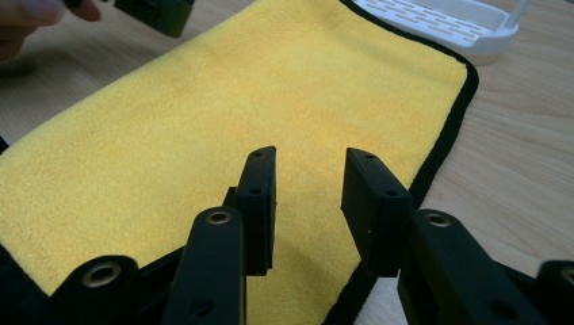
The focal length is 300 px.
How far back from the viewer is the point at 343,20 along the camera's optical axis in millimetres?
254

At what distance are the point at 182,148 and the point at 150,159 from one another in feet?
0.058

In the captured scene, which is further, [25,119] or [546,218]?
[25,119]

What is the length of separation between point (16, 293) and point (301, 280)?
0.378 feet

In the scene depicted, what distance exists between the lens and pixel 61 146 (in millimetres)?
162

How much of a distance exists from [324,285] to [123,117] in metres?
0.151

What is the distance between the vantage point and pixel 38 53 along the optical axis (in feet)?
0.788

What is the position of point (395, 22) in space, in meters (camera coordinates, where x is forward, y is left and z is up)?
(0.258, -0.096, 0.123)

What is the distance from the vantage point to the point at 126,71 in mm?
228

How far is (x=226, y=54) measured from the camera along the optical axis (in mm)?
220

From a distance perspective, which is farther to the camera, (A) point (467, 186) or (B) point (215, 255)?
(A) point (467, 186)

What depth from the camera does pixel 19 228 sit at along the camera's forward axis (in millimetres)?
135

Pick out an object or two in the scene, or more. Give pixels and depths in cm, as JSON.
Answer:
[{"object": "cloth", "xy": [271, 102], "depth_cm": 19.7}, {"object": "tray", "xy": [447, 23], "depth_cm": 26.4}]

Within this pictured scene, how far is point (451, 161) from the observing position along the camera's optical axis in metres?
0.176

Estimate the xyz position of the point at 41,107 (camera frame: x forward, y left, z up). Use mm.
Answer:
(201, 169, 38)

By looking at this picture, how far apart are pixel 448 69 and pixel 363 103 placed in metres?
0.079

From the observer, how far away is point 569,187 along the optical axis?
6.58 inches
